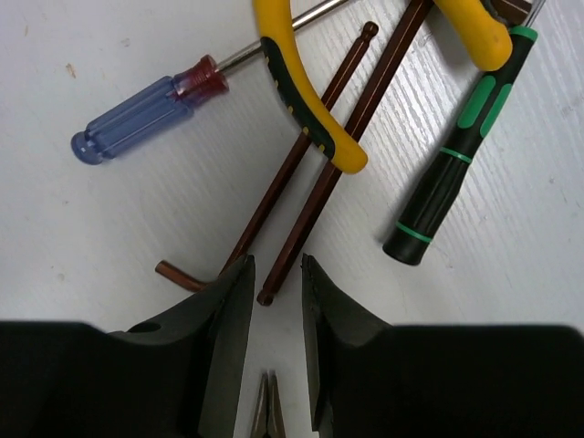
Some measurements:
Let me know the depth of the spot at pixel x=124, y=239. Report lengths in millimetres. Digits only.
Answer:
179
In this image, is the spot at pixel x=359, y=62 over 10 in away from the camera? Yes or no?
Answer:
no
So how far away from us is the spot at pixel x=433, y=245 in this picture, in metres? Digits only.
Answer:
0.162
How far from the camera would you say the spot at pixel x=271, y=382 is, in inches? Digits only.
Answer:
7.5
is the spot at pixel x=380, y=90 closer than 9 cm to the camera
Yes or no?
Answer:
no
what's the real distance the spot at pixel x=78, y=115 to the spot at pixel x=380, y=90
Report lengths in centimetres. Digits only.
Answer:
13.6
